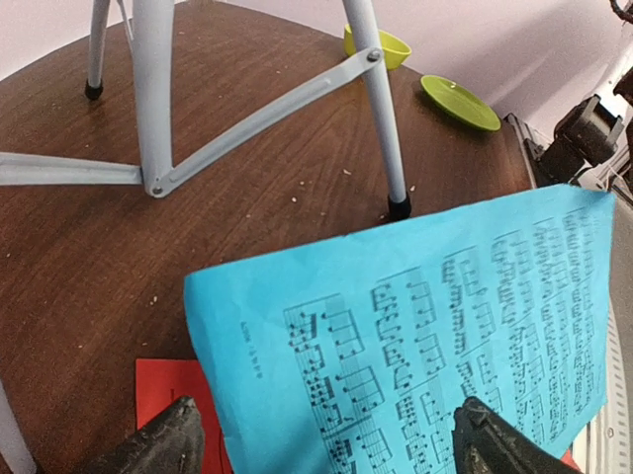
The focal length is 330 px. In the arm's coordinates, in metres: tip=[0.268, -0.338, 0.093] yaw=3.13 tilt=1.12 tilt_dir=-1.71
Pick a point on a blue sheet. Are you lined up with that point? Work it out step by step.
Blue sheet: at (341, 348)
Going straight down, the gripper lands at: (309, 429)
Gap right in the image ≈ 0.009 m
Gap up in the image ≈ 0.030 m
Image right, in the arm's axes = (cos(yaw), sin(yaw)) = (cos(3.13), sin(3.13)) = (-1.000, 0.012)
Image up, in the arm's axes = (-sin(yaw), cos(yaw)) = (-0.012, -1.000)
Move = gap right * image right + gap up * image up = 0.009 * (-1.000, 0.012) + 0.030 * (-0.012, -1.000) = (-0.009, -0.030) m
New position = tip + move = (0.268, -0.338) + (-0.009, -0.030) = (0.259, -0.368) m
Length of the move = sqrt((-0.009)^2 + (-0.030)^2) = 0.031 m
Lined up (within 0.02 m)? 0.031 >= 0.02, so no
